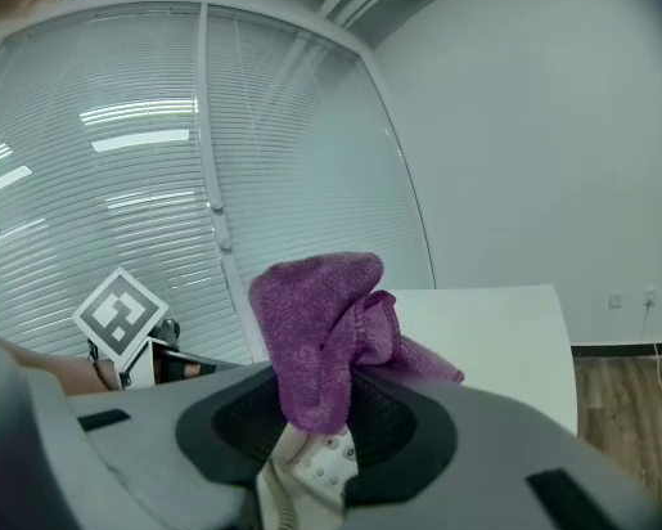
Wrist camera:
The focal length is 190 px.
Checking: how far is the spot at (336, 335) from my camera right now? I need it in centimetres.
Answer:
8.9 cm.
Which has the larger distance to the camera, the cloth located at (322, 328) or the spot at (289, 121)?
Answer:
The spot at (289, 121).
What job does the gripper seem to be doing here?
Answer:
Handling a cloth, perhaps for wiping
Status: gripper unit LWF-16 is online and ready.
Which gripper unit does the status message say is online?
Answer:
LWF-16
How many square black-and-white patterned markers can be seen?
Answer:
Just one
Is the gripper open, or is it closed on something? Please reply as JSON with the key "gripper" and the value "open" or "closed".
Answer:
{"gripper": "closed"}
